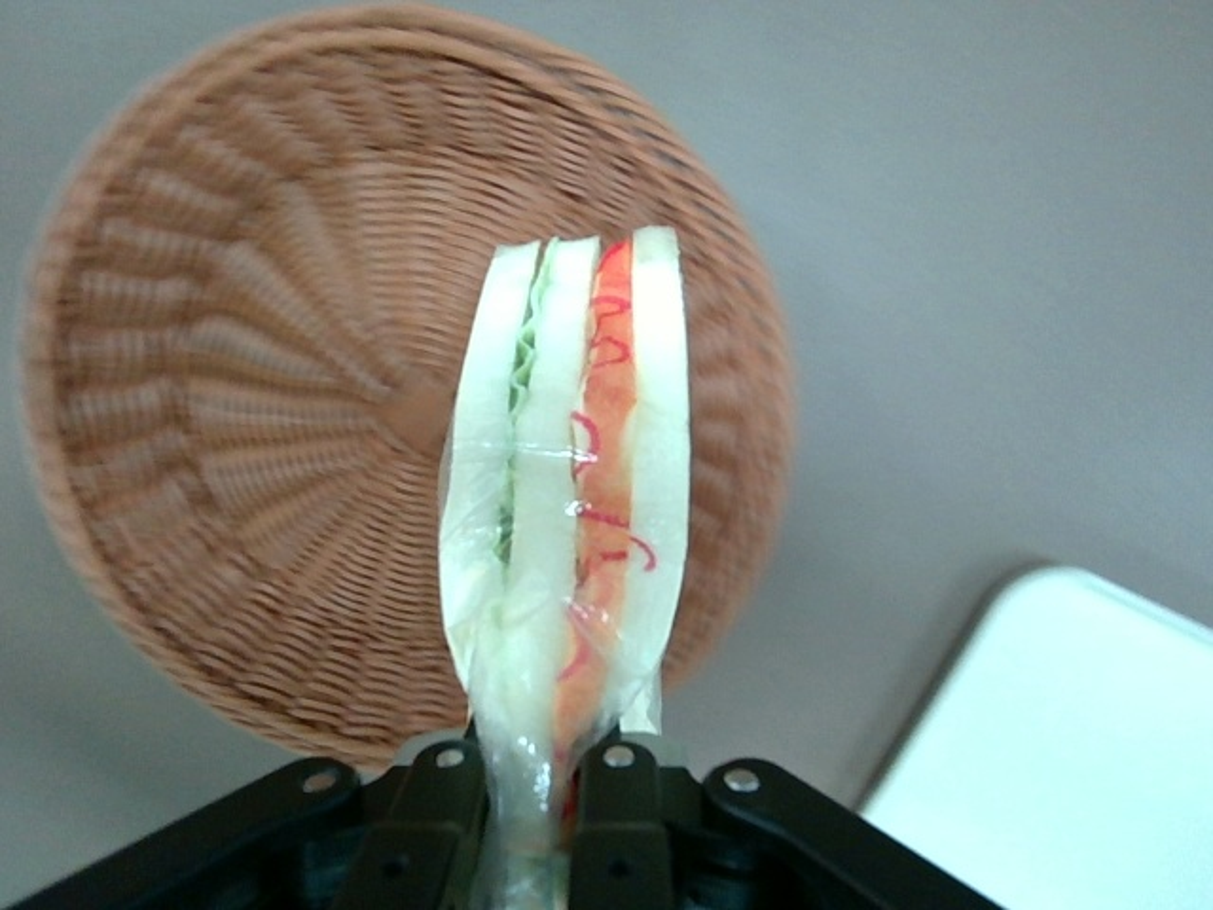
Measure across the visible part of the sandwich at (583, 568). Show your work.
True size ~ 4.8 cm
Endpoints: (440, 568), (683, 568)
Size in the image = 683 - 440 = 243 px
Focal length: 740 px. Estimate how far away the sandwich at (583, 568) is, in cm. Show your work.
Depth = focal length * true size / size in the image = 740 * 4.8 / 243 = 14.6 cm
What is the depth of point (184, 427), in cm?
32.2
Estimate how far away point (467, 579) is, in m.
0.146
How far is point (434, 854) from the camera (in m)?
0.088
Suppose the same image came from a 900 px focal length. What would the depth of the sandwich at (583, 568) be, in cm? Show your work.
Depth = focal length * true size / size in the image = 900 * 4.8 / 243 = 17.8 cm
